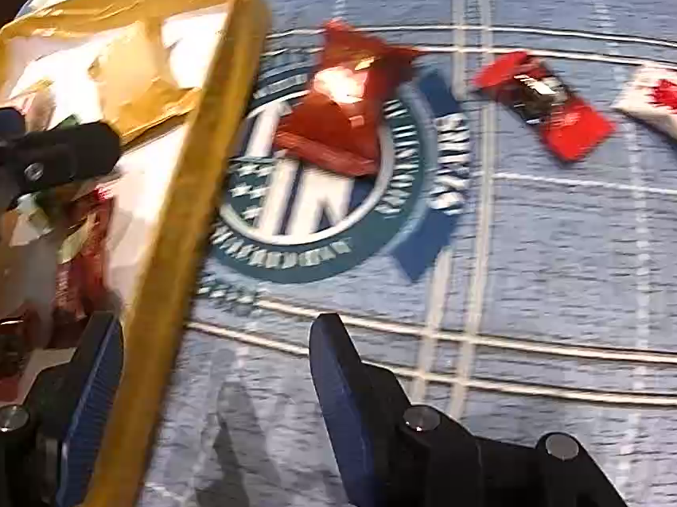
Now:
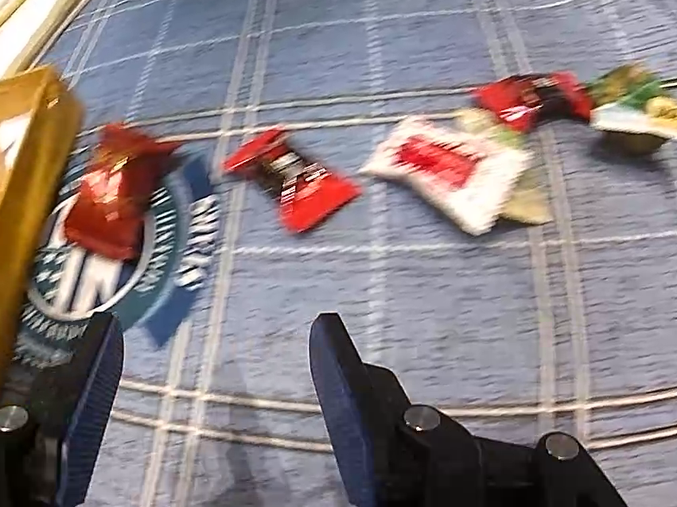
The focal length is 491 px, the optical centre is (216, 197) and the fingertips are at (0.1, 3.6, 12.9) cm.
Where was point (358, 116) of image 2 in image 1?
[596, 53]
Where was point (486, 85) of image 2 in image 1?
out of view
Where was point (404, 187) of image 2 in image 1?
[654, 130]
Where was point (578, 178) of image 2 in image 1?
out of view
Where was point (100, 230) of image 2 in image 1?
[332, 138]
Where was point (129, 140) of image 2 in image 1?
[363, 40]
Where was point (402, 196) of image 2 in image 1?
[652, 139]
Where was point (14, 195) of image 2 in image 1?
[216, 88]
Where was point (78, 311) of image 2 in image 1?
[294, 234]
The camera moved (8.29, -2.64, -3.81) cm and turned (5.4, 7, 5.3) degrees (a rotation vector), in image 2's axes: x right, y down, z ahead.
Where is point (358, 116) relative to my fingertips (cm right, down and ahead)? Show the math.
In image 1: (596, 53)
Lens distortion: too large to triangulate
Estimated depth ≈ 24.5 cm
Right of the camera ≈ 7.4 cm
Down from the camera ≈ -4.2 cm
From the fingertips = (right, down, depth) - fingertips = (7.4, -4.2, 24.5) - (0.1, 3.6, 12.9) = (7.3, -7.8, 11.6) cm
Is that point where the fingertips would close? no
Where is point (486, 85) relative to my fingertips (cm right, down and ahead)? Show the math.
In image 1: out of view, so can't triangulate
Estimated depth ≈ 21.2 cm
Right of the camera ≈ 13.4 cm
Down from the camera ≈ -5.6 cm
From the fingertips = (right, down, depth) - fingertips = (13.4, -5.6, 21.2) - (0.1, 3.6, 12.9) = (13.3, -9.2, 8.3) cm
Is that point where the fingertips would close? no
